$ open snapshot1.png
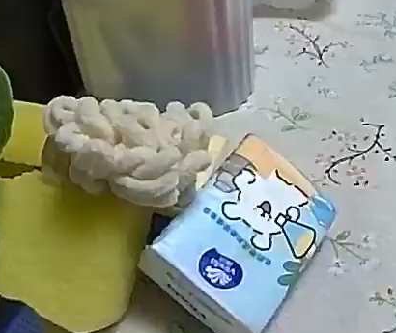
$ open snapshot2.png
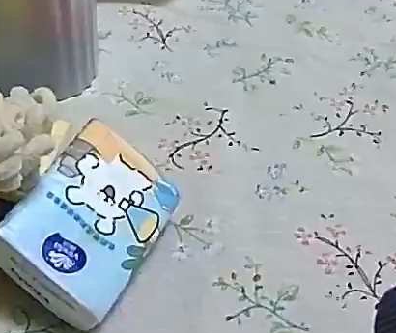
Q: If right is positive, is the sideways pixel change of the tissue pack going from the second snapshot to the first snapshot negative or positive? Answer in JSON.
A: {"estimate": "positive"}
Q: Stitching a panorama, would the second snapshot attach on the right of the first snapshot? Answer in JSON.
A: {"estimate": "yes"}
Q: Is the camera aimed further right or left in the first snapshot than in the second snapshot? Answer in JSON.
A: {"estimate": "left"}
